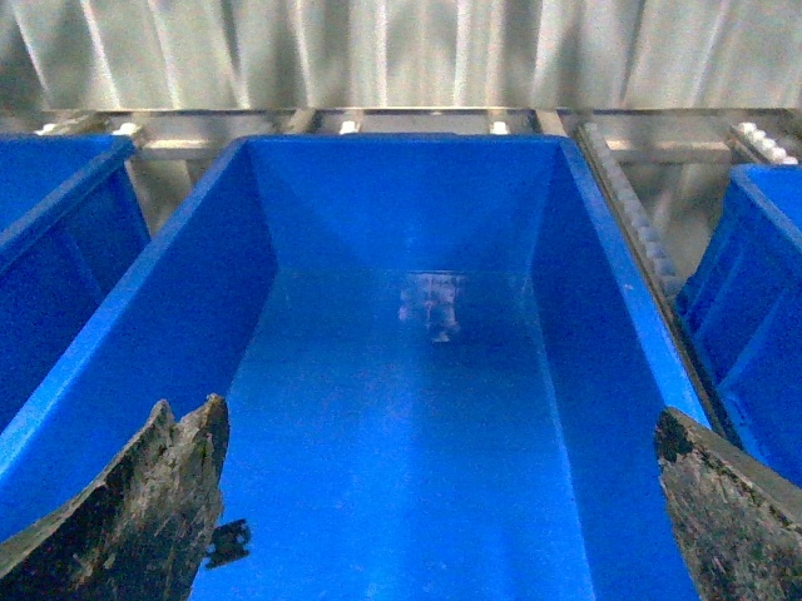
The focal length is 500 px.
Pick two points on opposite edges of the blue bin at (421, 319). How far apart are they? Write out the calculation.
Physical span ≈ 34.8 cm
Opposite edges: (54, 368), (682, 368)
Span in pixels = 682 - 54 = 628 px
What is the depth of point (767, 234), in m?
0.390
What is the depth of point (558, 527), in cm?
37.3
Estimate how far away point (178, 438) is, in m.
0.089
